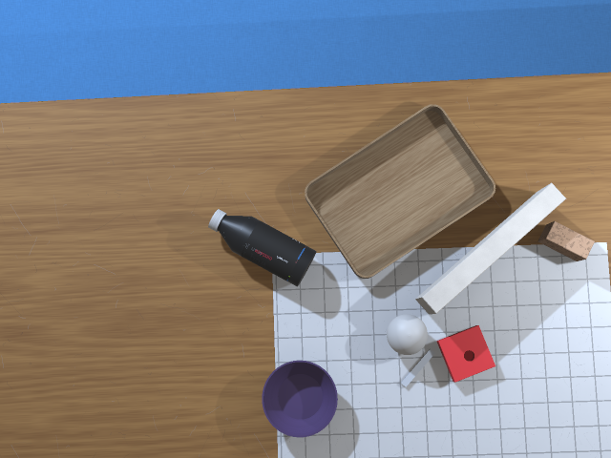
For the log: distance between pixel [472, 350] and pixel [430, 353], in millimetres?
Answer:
59 mm.
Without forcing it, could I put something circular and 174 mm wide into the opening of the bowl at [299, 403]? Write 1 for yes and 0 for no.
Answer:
0
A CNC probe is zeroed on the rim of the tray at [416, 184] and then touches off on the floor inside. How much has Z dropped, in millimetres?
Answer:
25 mm.
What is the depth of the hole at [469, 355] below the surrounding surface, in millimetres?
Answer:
13 mm.
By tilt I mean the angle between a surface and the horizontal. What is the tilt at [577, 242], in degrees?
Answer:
0 deg.
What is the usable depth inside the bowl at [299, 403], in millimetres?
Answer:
31 mm.
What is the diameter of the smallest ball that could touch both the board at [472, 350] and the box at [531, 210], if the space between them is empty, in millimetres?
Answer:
39 mm.
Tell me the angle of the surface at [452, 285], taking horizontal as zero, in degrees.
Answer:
0 deg.
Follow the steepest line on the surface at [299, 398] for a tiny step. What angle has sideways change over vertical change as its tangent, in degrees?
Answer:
90 deg.
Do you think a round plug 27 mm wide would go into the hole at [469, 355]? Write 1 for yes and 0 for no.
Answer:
0
